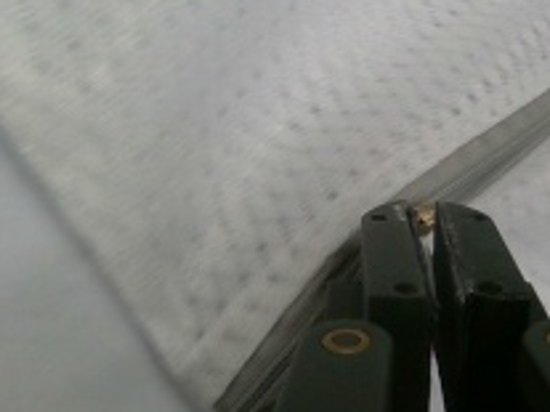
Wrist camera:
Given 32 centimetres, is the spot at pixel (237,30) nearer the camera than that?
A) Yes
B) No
A
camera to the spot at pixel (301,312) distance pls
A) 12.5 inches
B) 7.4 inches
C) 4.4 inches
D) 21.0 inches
C
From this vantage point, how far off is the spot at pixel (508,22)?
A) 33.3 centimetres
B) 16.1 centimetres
B
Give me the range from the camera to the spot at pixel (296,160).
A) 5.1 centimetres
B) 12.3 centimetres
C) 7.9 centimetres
B
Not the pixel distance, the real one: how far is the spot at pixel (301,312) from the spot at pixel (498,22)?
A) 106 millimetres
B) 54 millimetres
A
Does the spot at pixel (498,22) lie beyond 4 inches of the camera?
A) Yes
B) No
A
